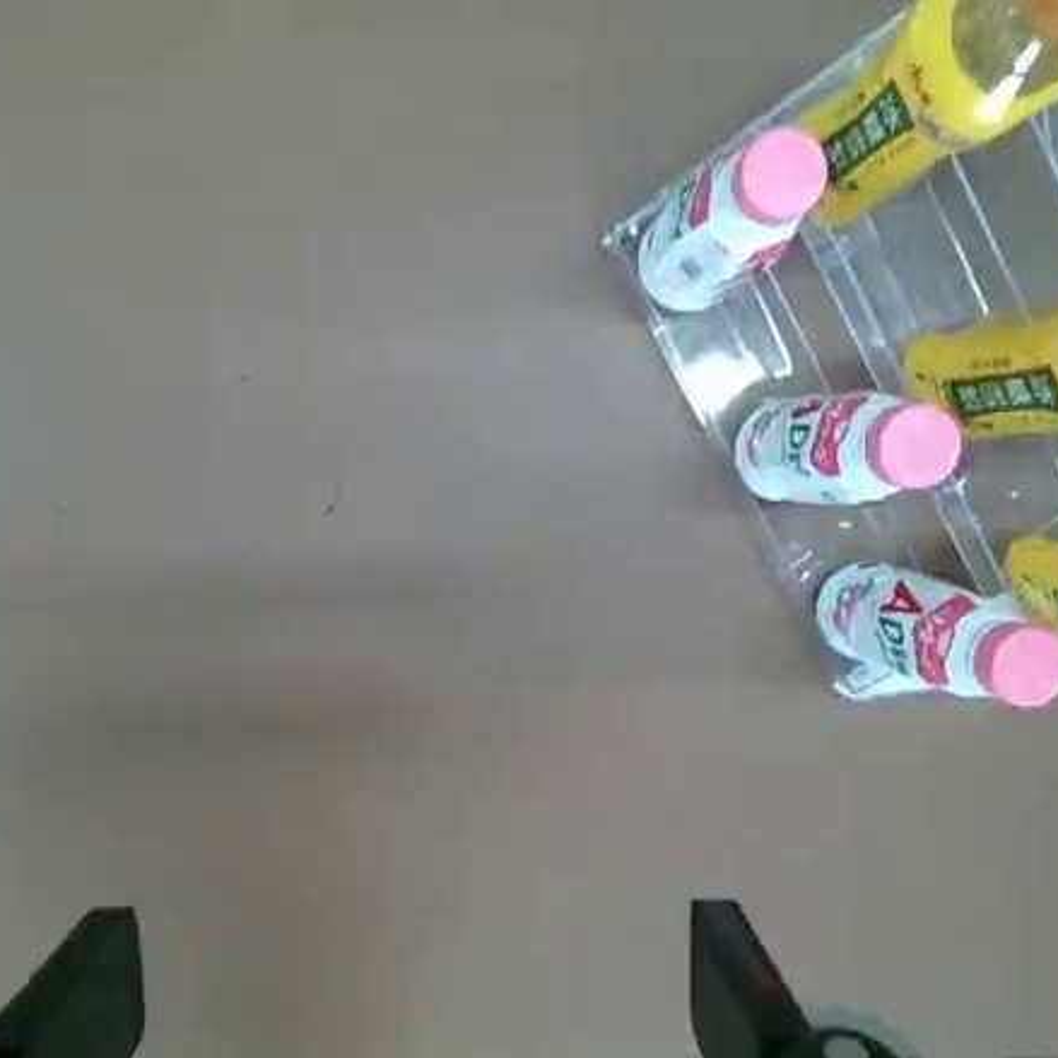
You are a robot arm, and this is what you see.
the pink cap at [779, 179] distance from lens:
0.415 metres
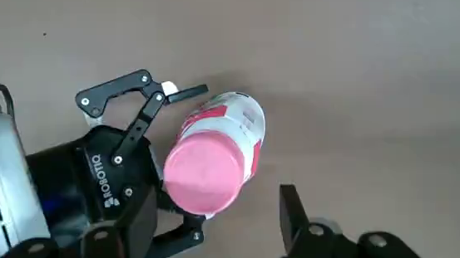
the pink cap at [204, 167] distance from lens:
0.158 metres
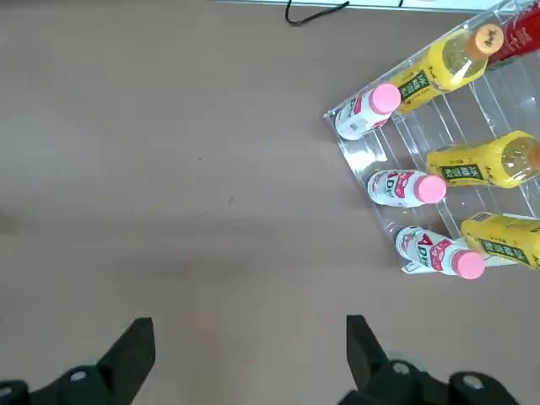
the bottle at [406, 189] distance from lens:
0.480 metres
